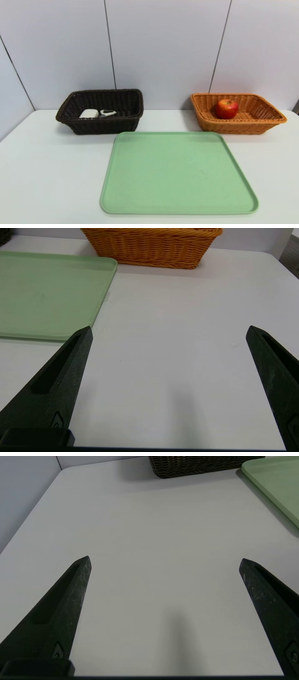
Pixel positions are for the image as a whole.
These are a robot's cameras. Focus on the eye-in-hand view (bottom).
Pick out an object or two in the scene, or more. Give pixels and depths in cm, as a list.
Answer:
- dark basket (196, 467): 41.3 cm

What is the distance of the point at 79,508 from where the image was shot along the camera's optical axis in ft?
1.240

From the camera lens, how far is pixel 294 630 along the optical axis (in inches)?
2.98

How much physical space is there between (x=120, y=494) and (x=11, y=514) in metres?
0.198

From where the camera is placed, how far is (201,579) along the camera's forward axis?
0.223m

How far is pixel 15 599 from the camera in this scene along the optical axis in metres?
0.233

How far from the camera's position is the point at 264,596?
0.317ft

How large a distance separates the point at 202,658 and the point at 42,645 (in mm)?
135

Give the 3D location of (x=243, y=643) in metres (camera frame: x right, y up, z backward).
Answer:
(0.079, -0.064, -0.168)

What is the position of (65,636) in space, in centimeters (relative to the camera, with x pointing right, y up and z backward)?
(-3.5, -2.8, -8.2)

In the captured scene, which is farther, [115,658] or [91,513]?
[91,513]

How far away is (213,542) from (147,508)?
137 mm

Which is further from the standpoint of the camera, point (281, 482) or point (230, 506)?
point (281, 482)

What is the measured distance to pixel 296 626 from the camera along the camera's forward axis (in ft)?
0.244

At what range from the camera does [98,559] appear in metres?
0.266

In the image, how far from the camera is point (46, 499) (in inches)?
16.73

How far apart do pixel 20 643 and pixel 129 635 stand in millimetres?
128

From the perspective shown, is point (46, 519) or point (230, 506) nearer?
point (230, 506)
